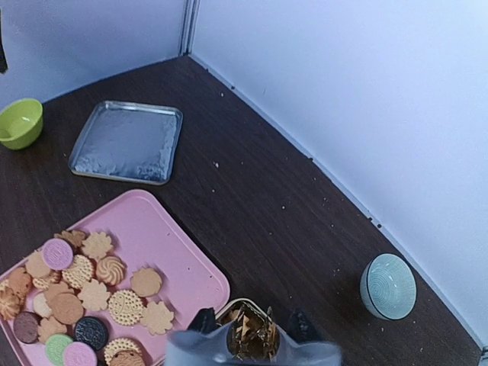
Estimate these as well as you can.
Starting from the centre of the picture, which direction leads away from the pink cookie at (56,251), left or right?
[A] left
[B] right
B
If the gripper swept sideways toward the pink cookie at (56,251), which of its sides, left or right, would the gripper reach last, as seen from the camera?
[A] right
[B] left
B
